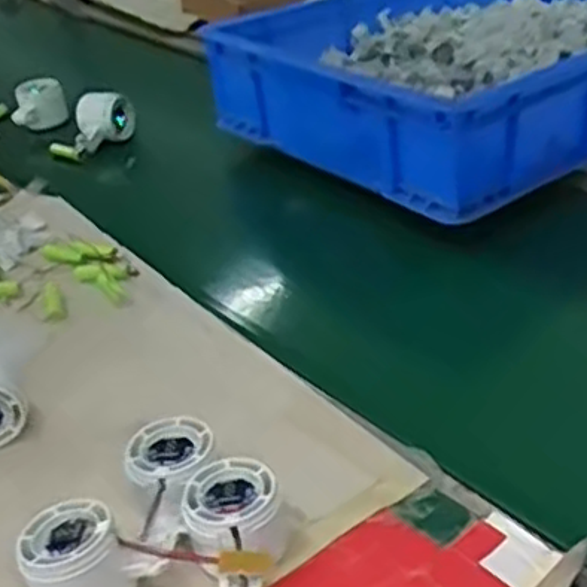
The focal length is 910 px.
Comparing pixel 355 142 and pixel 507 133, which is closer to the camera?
pixel 507 133

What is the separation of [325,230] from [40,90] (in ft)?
1.280

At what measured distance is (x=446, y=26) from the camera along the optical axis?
115.0 cm

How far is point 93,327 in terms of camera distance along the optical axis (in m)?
0.805

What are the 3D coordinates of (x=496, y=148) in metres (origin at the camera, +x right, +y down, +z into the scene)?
(0.181, -0.129, 0.807)

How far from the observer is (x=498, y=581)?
50.8cm

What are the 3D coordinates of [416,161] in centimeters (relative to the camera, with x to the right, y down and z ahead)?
(11.3, -12.1, 83.8)

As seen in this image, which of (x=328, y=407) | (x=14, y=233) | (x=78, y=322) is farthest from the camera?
(x=14, y=233)

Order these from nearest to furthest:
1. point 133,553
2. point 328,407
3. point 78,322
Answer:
point 133,553 < point 328,407 < point 78,322

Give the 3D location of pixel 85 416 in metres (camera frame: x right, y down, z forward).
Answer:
(-0.158, 0.094, 0.703)

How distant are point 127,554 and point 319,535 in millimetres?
116

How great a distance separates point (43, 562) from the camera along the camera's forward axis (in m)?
0.510

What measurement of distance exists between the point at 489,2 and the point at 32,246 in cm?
69.2

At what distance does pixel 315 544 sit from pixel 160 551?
94 millimetres

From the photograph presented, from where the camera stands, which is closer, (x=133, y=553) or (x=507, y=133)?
(x=133, y=553)

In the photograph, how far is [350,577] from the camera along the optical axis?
0.528m

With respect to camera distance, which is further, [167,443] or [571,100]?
[571,100]

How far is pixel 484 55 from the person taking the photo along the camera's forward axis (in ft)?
3.202

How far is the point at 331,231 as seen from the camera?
119.4 centimetres

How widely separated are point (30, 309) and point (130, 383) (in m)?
0.145

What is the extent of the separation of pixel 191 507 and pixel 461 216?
0.416 metres

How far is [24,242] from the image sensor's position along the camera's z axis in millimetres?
908

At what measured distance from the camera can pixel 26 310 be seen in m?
0.824
